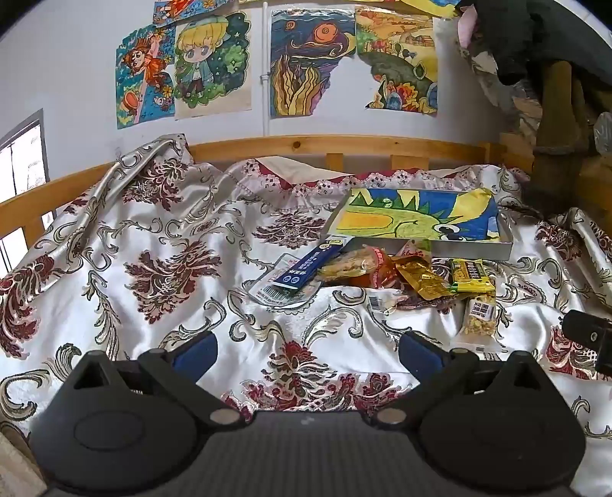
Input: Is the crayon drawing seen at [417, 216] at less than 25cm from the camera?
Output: No
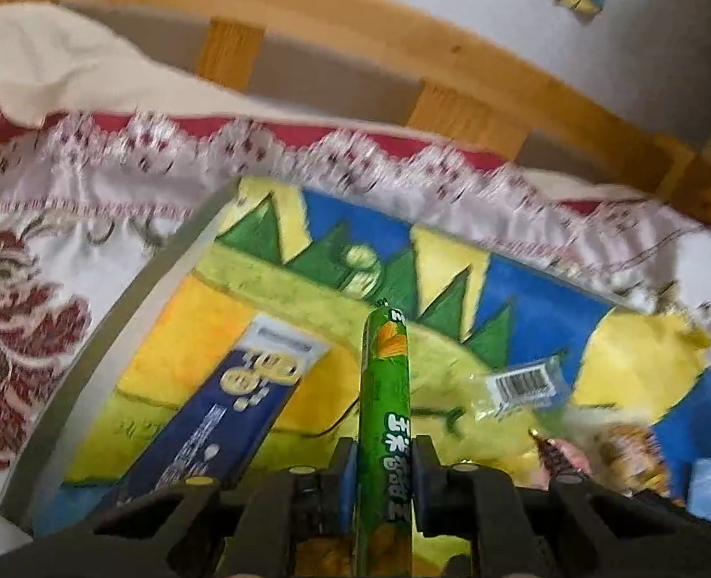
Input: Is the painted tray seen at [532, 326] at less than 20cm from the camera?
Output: No
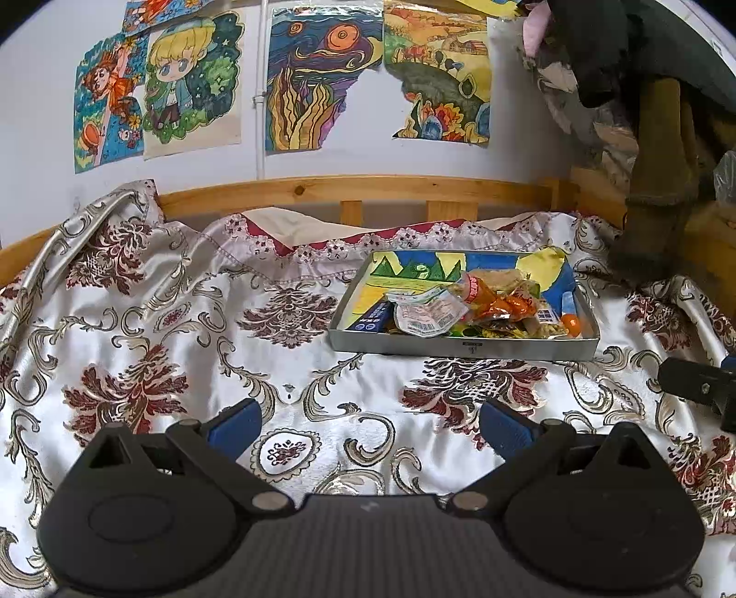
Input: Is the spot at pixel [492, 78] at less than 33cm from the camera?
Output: No
